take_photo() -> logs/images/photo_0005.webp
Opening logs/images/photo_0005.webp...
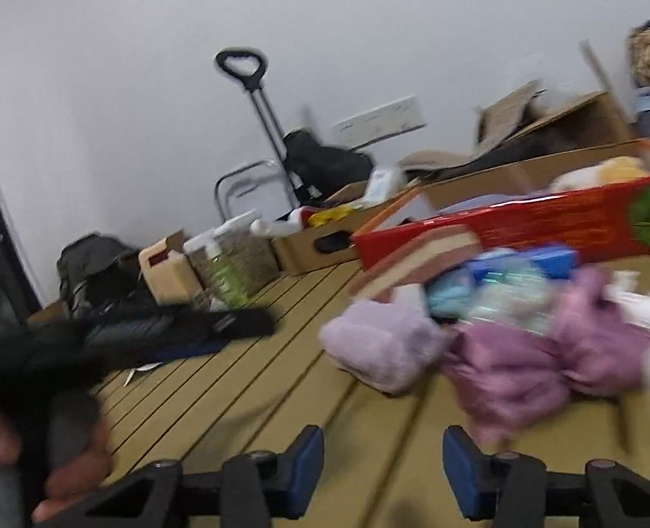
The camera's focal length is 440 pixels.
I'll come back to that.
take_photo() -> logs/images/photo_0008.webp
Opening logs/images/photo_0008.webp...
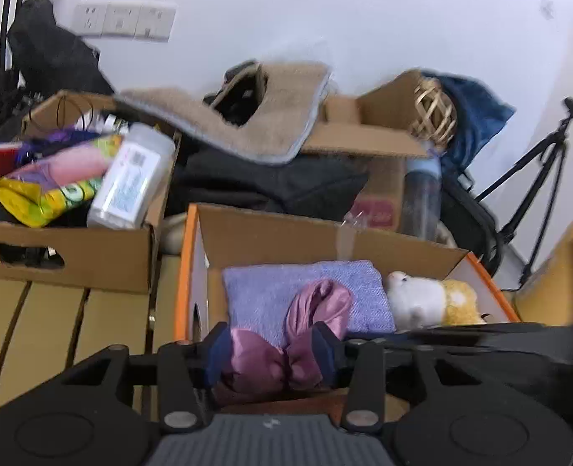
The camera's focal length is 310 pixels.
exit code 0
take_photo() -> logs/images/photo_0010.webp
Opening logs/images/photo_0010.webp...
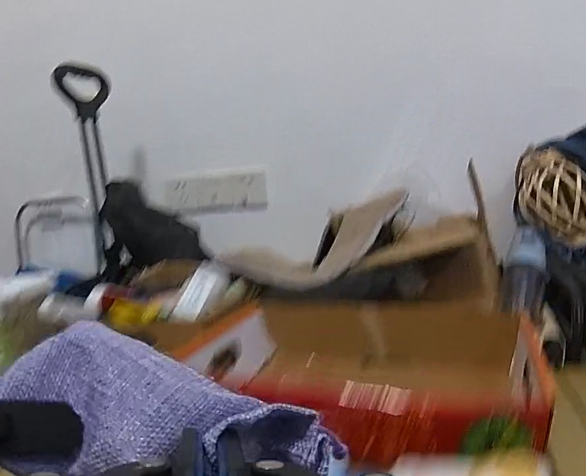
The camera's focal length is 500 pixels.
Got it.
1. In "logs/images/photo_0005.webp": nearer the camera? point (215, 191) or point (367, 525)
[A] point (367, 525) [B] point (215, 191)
[A]
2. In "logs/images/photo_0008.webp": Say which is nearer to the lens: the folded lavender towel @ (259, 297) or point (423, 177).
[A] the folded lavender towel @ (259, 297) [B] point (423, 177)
[A]
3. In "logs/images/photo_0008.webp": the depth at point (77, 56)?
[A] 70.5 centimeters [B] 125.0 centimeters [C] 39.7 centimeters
[C]
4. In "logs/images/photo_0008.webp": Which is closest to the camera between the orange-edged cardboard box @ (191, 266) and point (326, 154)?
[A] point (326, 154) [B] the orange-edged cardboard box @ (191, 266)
[B]
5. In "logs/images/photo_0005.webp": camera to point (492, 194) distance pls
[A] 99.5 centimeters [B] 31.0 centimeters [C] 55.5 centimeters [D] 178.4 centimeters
[C]
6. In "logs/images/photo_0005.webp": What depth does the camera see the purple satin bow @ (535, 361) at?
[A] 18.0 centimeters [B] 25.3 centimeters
[A]
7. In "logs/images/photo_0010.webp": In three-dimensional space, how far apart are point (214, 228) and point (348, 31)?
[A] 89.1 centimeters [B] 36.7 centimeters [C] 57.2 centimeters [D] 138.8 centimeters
[C]
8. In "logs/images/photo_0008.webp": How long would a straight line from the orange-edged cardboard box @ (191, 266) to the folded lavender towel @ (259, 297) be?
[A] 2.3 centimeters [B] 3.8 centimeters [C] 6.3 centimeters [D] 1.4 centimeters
[C]
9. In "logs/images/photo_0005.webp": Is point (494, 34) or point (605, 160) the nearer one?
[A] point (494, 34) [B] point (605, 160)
[B]
